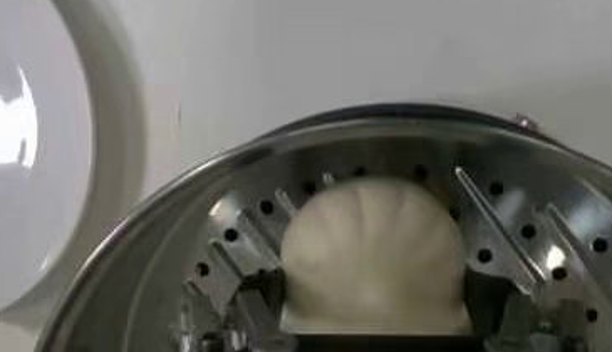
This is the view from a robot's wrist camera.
Query: Depth reading at the baozi near <373, 253>? In inches, please.
Result: Around 8.9 inches
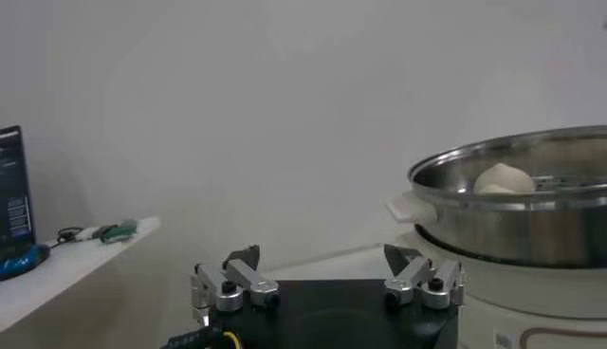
Query: Depth reading at the shiny steel steamer near <493, 199>? In inches, please.
Result: Around 11.4 inches
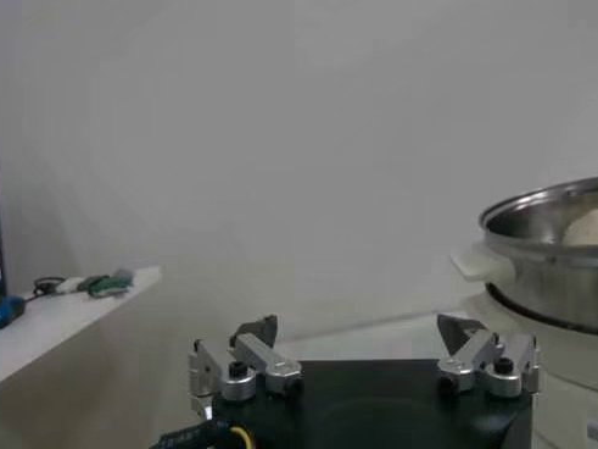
Query: Depth reading at pixel <454, 221>? In inches, please.
Result: Around 26.8 inches
